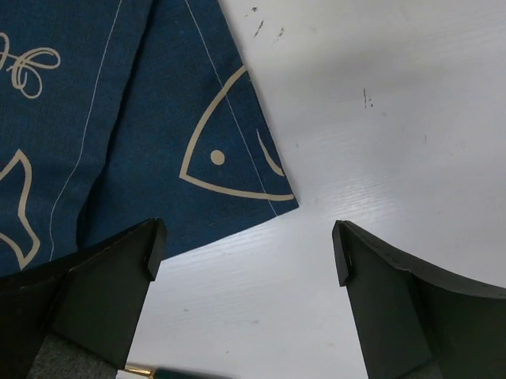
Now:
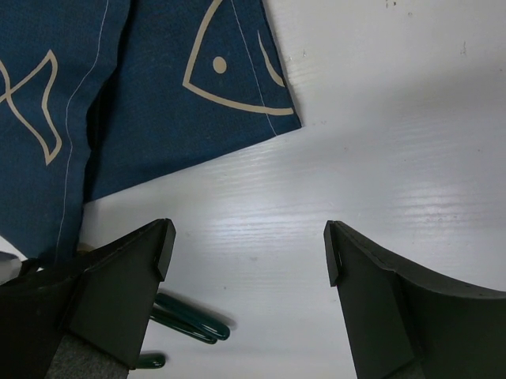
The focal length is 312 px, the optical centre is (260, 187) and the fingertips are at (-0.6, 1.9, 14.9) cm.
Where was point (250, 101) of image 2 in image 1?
[250, 188]
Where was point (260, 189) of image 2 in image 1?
[260, 264]
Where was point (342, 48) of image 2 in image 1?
[332, 141]
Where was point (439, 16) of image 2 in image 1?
[406, 116]
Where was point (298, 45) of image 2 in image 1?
[292, 140]
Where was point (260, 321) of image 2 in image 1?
[263, 375]
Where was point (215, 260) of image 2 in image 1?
[216, 330]
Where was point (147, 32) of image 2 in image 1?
[140, 132]
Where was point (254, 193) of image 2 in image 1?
[254, 267]
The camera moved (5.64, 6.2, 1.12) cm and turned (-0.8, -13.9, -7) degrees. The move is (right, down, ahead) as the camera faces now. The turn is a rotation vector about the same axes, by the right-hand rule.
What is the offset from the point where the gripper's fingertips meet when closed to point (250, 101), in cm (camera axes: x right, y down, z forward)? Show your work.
Same point in image 1: (250, 188)
Lens distortion: small
Without the rotation = (250, 188) rotated by (0.8, 13.9, 7) degrees = (327, 187)
Disparity in y = 187 - 101 = 86 px
Pixels from centre = 187 - 187 = 0 px
Depth = (focal length · move down - pixels from centre · move ahead) / disparity = (312 · 6.2 - 0 · 1.12) / 86 = (1934.4 - 0) / 86 = 1934.4 / 86 = 22.5 cm
Right of the camera = (x - centre x) · depth / focal length = (250 - 260) · 22.5 / 312 = -0.7 cm
Down from the camera = (y - centre y) · depth / focal length = (101 - 187) · 22.5 / 312 = -6.2 cm
From the fingertips = (right, down, depth) - fingertips = (-0.7, -6.2, 22.5) - (-0.6, 1.9, 14.9) = (-0.1, -8.1, 7.6) cm
If I closed now, would that point be between the fingertips? no
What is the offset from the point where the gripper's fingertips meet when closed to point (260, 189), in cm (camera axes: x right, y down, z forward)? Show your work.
Same point in image 1: (260, 264)
Lens distortion: small
Without the rotation = (260, 264) rotated by (0.8, 13.9, 7) degrees = (327, 265)
Disparity in y = 265 - 189 = 76 px
Pixels from centre = 265 - 187 = 78 px
Depth = (focal length · move down - pixels from centre · move ahead) / disparity = (312 · 6.2 - 78 · 1.12) / 76 = (1934.4 - 87.36) / 76 = 1847.04 / 76 = 24.3 cm
Right of the camera = (x - centre x) · depth / focal length = (260 - 260) · 24.3 / 312 = 0.0 cm
Down from the camera = (y - centre y) · depth / focal length = (189 - 187) · 24.3 / 312 = 0.2 cm
From the fingertips = (right, down, depth) - fingertips = (0.0, 0.2, 24.3) - (-0.6, 1.9, 14.9) = (0.6, -1.7, 9.4) cm
If I closed now, would that point be between the fingertips? no
